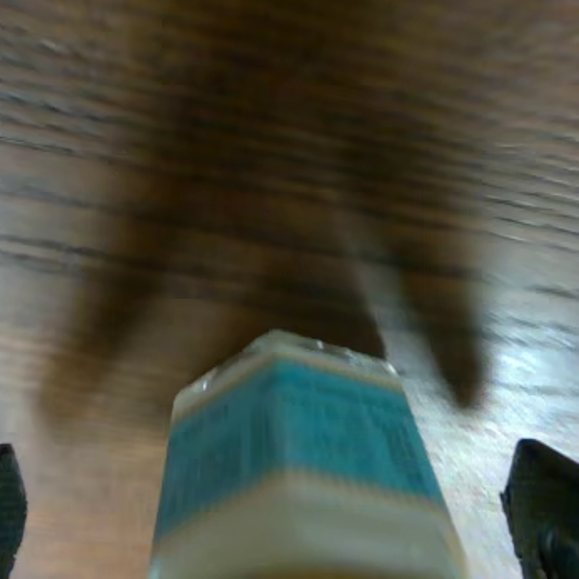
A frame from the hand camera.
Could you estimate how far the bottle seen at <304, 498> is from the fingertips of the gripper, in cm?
Approximately 3.4 cm
